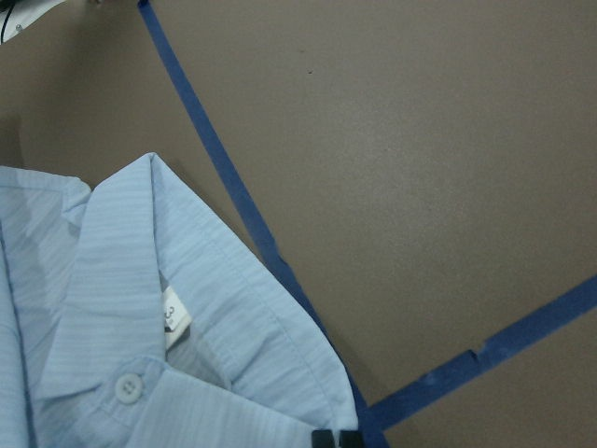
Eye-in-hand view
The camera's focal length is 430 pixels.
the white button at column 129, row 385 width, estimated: 13 millimeters
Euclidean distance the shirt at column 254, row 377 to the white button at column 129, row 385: 57 millimeters
